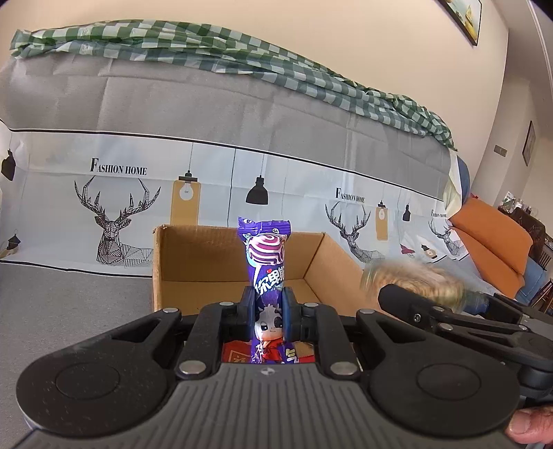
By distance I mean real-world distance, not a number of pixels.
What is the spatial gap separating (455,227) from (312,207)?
859 millimetres

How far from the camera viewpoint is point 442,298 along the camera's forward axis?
149 millimetres

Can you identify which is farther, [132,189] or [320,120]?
[320,120]

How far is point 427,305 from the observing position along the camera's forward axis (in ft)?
0.400

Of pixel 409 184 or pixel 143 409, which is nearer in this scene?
pixel 143 409

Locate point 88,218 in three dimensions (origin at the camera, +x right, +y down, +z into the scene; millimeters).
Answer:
(-365, -26, 427)

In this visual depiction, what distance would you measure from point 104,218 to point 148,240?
0.107 meters

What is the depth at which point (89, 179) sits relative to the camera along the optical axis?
1.393 feet

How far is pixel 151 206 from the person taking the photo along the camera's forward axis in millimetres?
492

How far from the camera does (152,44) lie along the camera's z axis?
37.9cm

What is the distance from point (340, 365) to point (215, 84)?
57.3 cm

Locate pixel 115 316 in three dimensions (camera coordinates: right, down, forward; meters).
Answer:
(-0.222, 0.123, 0.308)

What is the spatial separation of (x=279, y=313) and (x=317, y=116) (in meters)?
0.604

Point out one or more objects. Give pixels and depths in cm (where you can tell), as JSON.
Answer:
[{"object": "smooth printed cover", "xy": [104, 193], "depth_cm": 44.3}, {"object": "crumpled green checked cloth", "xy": [207, 52], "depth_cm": 44.5}, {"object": "cardboard box", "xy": [194, 263], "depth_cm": 36.9}, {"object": "red packet", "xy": [235, 352]}]

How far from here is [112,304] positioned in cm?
32.3

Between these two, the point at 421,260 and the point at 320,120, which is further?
the point at 421,260

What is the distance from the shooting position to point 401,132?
77.3 centimetres

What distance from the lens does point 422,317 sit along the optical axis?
0.122 m
